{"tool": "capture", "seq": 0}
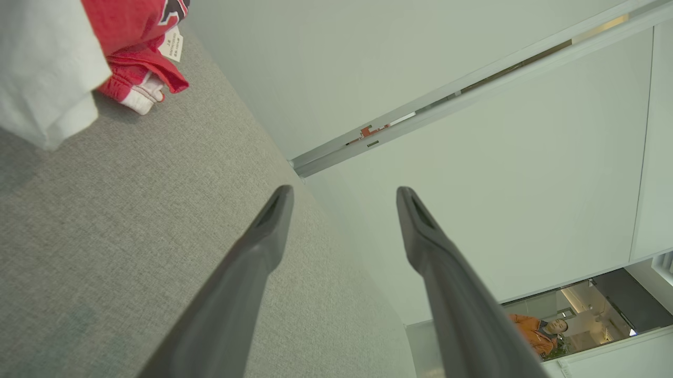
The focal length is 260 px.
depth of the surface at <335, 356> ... 13.1 inches.
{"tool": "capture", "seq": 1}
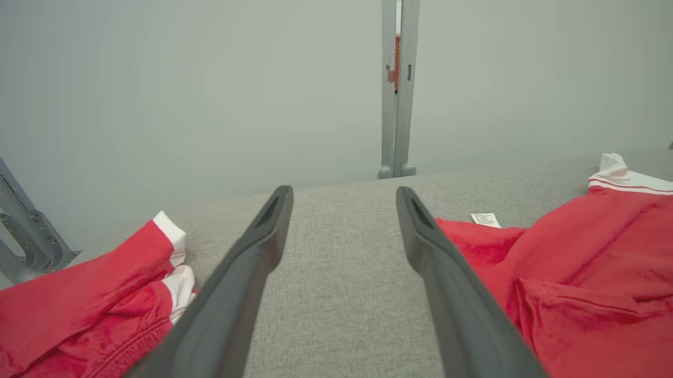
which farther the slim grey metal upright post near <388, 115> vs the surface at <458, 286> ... The slim grey metal upright post near <388, 115>.
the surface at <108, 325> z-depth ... 7.6 inches.
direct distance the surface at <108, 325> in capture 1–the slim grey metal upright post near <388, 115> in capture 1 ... 24.5 inches.
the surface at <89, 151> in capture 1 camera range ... 24.3 inches.
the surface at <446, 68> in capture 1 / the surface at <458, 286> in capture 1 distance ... 26.1 inches.
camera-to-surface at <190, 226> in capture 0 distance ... 8.4 inches.
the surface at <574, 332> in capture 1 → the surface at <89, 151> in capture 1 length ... 36.0 inches.
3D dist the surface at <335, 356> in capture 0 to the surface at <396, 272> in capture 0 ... 30.7 inches.
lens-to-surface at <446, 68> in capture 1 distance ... 24.0 inches.
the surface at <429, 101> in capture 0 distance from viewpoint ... 27.0 inches.
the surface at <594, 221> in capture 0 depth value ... 34.8 inches.
